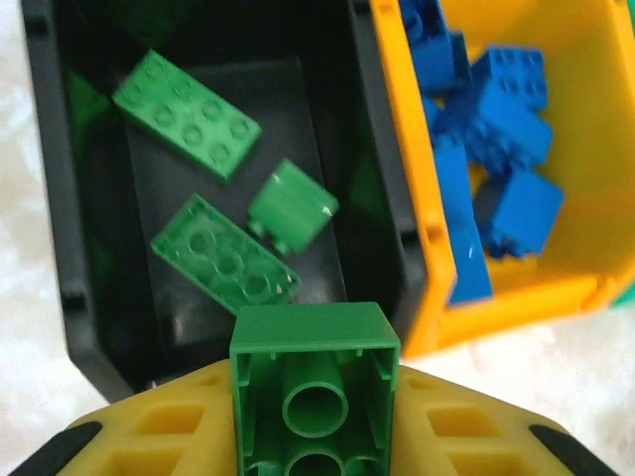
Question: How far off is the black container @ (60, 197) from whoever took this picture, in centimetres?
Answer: 12.0 cm

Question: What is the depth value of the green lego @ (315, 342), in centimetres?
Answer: 7.2 cm

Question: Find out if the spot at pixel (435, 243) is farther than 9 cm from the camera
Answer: yes

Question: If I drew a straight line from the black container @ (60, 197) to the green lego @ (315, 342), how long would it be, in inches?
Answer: 3.9 in

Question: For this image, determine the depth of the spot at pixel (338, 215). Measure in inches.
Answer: 8.0 in

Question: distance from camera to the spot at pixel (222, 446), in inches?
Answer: 2.4 in

